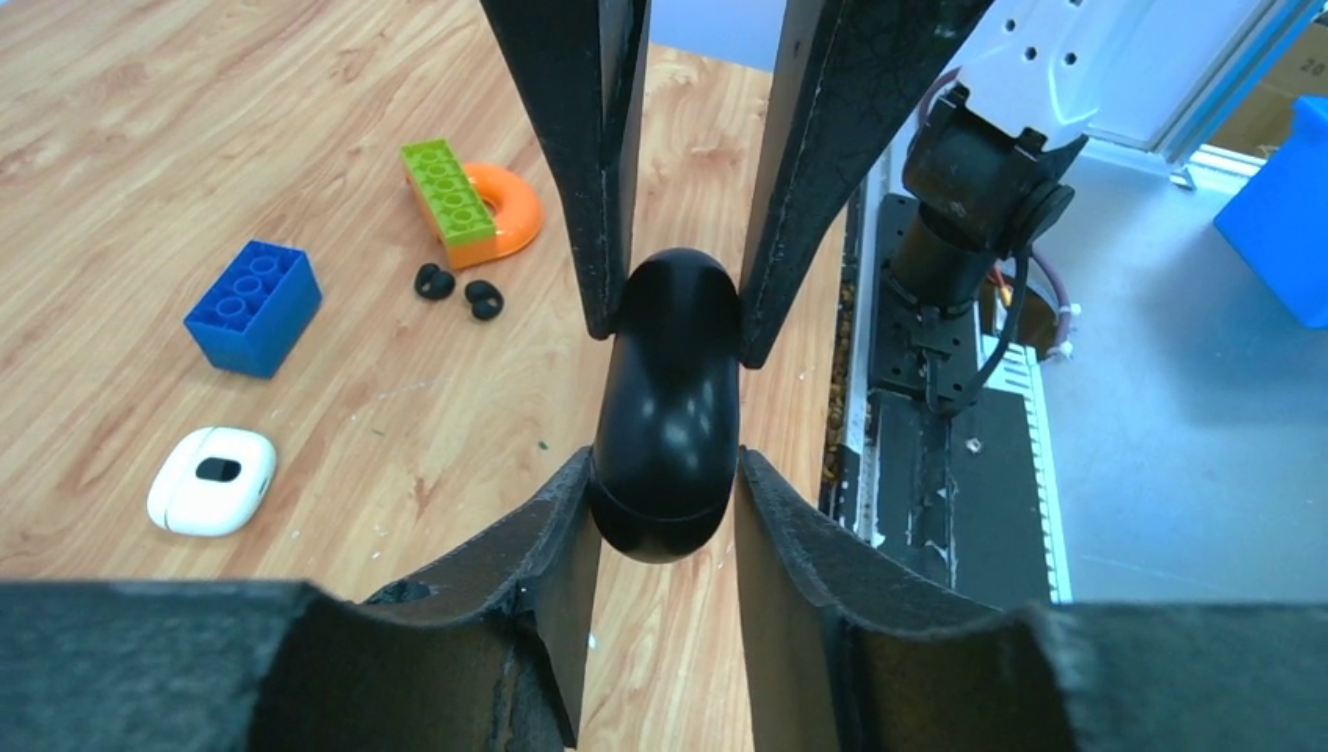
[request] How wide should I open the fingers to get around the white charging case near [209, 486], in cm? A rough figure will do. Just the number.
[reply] 5
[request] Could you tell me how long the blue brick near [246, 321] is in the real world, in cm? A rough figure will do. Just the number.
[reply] 8
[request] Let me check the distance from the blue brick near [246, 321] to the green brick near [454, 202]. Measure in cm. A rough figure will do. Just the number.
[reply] 15
